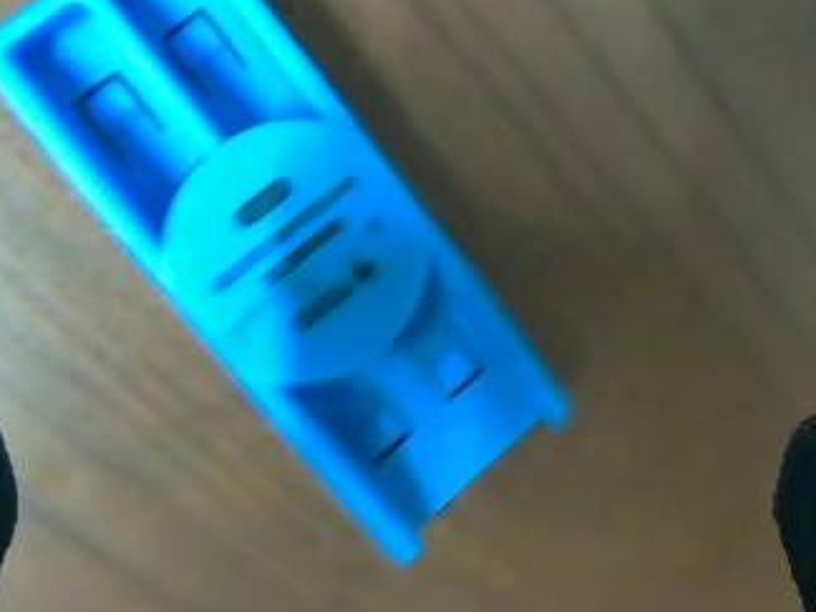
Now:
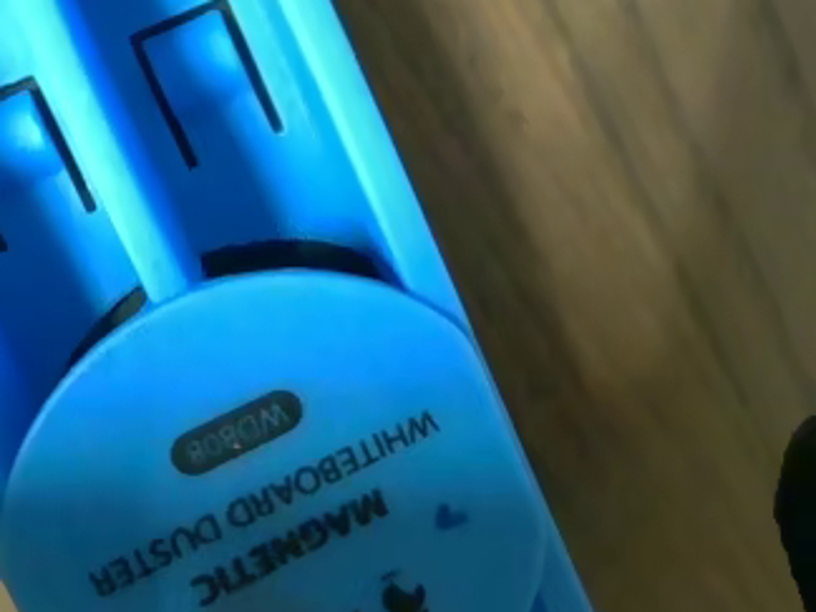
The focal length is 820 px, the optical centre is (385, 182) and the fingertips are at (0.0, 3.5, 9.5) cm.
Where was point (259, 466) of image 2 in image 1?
[278, 217]
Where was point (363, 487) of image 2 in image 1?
[330, 217]
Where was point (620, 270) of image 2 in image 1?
[463, 111]
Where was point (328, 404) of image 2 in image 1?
[302, 181]
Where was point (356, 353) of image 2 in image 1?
[308, 154]
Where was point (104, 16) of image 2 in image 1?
[145, 31]
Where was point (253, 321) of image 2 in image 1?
[256, 148]
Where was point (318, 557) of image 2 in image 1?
[317, 255]
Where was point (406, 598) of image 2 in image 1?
[363, 268]
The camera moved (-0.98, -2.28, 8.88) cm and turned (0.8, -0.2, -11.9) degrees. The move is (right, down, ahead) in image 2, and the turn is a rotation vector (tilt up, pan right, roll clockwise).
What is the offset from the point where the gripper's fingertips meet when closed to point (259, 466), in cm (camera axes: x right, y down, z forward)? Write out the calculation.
Same point in image 1: (278, 217)
Lens distortion: small
Corrected for the turn = (278, 217) rotated by (-0.8, 0.2, 11.9) degrees = (275, 206)
Shift in y = 206 − 466 = -260 px
Pixels from centre = 206 − 182 = 24 px
Depth = (focal length × move down − pixels from centre × move ahead) / shift = (820 × (-2.28) − 24 × 8.88) / (-260) = (-1869.6 − 213.12) / (-260) = -2082.72 / (-260) = 8.0 cm
Right of the camera = (x − centre x) × depth / focal length = (259 − 385) × 8.0 / 820 = -1.2 cm
Down from the camera = (y − centre y) × depth / focal length = (466 − 182) × 8.0 / 820 = 2.8 cm
Offset = (right, down, depth) − fingertips = (-1.2, 2.8, 8.0) − (0.0, 3.5, 9.5) = (-1.2, -0.7, -1.5) cm
Would the fingertips close on that exact spot? maybe
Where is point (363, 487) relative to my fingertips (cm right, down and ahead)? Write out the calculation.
Same point in image 1: (330, 217)
Lens distortion: small
Corrected for the turn = (330, 217) rotated by (-0.8, 0.2, 11.9) degrees = (326, 217)
Shift in y = 217 − 487 = -270 px
Pixels from centre = 217 − 182 = 35 px
Depth = (focal length × move down − pixels from centre × move ahead) / shift = (820 × (-2.28) − 35 × 8.88) / (-270) = (-1869.6 − 310.8) / (-270) = -2180.4 / (-270) = 8.1 cm
Right of the camera = (x − centre x) × depth / focal length = (363 − 385) × 8.1 / 820 = -0.2 cm
Down from the camera = (y − centre y) × depth / focal length = (487 − 182) × 8.1 / 820 = 3.0 cm
Offset = (right, down, depth) − fingertips = (-0.2, 3.0, 8.1) − (0.0, 3.5, 9.5) = (-0.2, -0.5, -1.4) cm
Would the fingertips close on that exact spot? maybe
